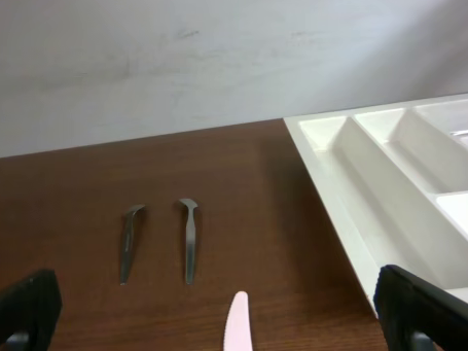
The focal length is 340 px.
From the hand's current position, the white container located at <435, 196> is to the right.
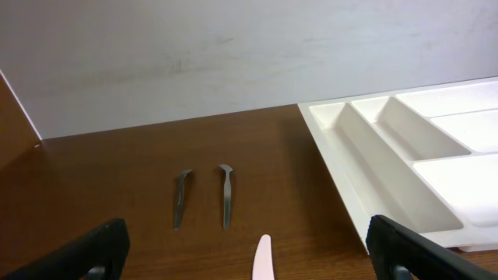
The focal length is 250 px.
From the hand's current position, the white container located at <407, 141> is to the right.
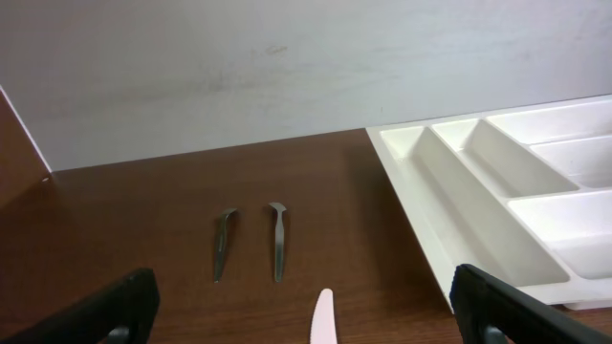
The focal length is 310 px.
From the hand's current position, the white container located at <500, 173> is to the right.
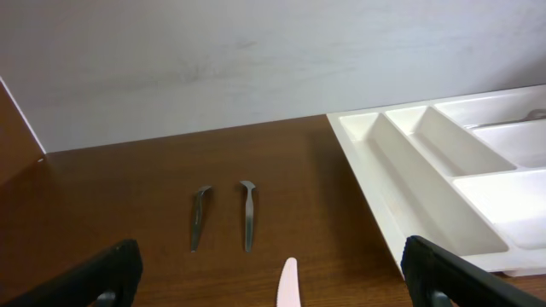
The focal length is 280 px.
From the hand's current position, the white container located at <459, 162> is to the right.
